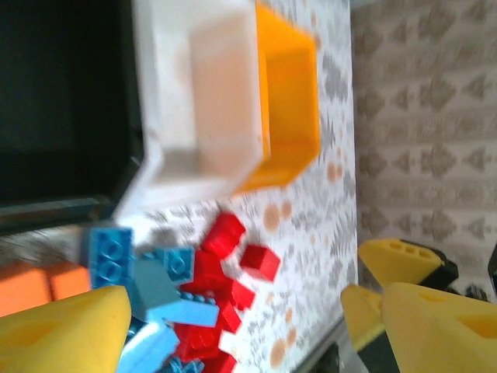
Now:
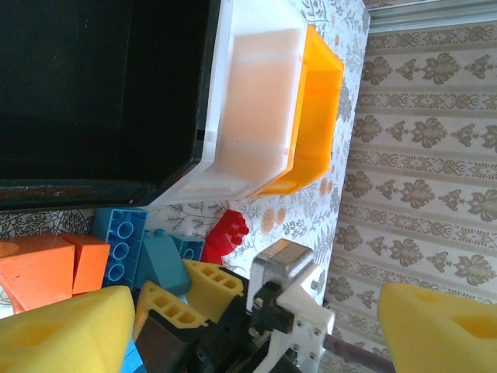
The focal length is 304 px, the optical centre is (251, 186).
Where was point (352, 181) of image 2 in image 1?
[365, 162]
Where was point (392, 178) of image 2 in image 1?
[407, 150]
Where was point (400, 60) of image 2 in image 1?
[390, 24]
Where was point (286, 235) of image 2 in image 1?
[298, 228]
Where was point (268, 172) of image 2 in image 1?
[244, 164]
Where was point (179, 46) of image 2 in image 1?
[102, 48]
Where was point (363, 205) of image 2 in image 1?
[382, 184]
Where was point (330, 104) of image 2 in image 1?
[307, 82]
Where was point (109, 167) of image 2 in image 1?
[68, 188]
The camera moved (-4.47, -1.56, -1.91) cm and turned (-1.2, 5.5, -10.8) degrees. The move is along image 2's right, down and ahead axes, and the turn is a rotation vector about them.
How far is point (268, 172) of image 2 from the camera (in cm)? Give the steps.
Same point in image 1: (244, 164)
Lens distortion: small
Without the rotation = (244, 164) rotated by (1.2, -5.5, 10.8) degrees = (220, 154)
Parallax in x = 220 − 268 = -48 px
Pixels from centre = 220 − 251 = -31 px
Depth = (focal length × move right − pixels from centre × move ahead) ÷ parallax = (304 × (-4.47) − (-31) × (-1.91)) ÷ (-48) = (-1358.88 − 59.21) ÷ (-48) = -1418.09 ÷ (-48) = 29.5 cm
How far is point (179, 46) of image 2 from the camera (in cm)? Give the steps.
Same point in image 1: (102, 48)
Lens distortion: small
Without the rotation = (102, 48) rotated by (1.2, -5.5, 10.8) degrees = (94, 3)
Parallax in x = 94 − 179 = -85 px
Pixels from centre = 94 − 251 = -157 px
Depth = (focal length × move right − pixels from centre × move ahead) ÷ parallax = (304 × (-4.47) − (-157) × (-1.91)) ÷ (-85) = (-1358.88 − 299.87) ÷ (-85) = -1658.75 ÷ (-85) = 19.5 cm
